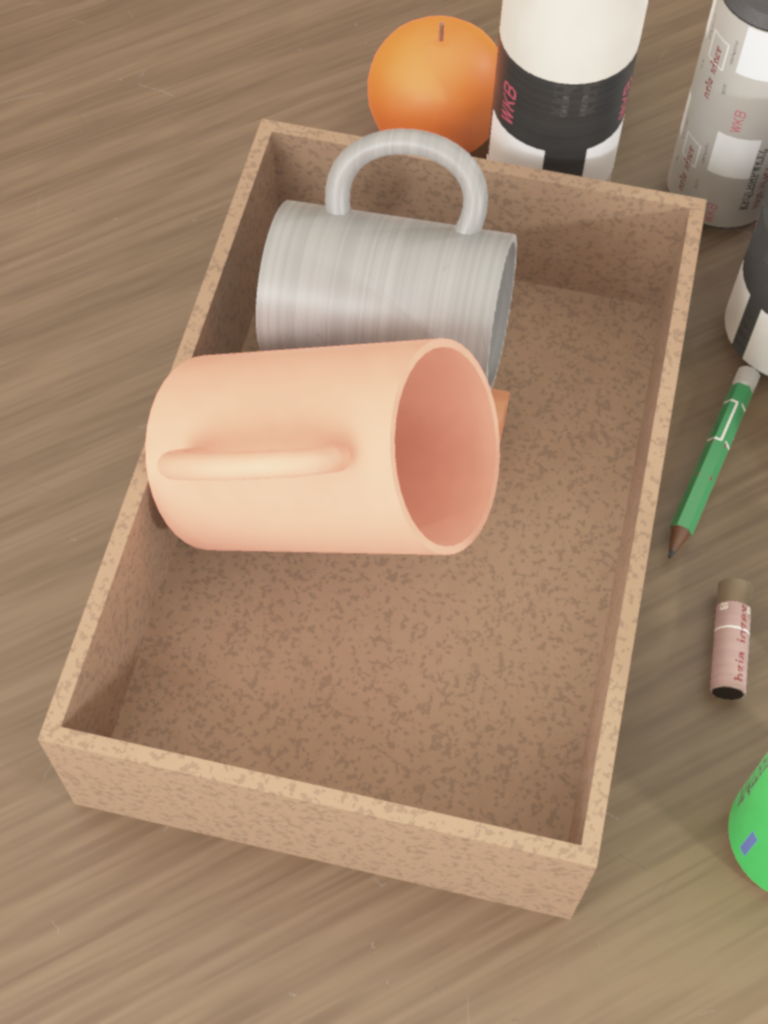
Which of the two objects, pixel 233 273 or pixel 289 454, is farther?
pixel 233 273

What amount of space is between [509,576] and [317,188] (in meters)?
0.203

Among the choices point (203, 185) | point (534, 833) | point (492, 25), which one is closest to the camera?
point (534, 833)

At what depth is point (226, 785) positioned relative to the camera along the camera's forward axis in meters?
0.522

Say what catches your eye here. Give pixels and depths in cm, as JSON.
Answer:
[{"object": "mug", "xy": [339, 456], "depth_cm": 51.4}]

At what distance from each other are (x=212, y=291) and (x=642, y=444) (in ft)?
0.633

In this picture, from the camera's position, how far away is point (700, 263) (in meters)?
0.723

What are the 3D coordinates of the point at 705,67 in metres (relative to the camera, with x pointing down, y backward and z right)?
(-0.198, -0.661, 0.143)

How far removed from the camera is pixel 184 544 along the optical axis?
64.4cm

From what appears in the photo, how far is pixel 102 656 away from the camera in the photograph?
56.4cm

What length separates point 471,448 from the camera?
584 mm

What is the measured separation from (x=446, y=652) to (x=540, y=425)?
0.395ft

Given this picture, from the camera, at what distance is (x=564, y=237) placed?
2.228ft

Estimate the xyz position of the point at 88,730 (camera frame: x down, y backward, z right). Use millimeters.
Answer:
(83, -566, -112)

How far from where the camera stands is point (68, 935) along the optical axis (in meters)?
0.567

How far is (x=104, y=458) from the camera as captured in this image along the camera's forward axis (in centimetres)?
66.8

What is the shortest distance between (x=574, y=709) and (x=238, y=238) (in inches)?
9.68

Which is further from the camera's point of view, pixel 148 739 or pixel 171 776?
pixel 148 739
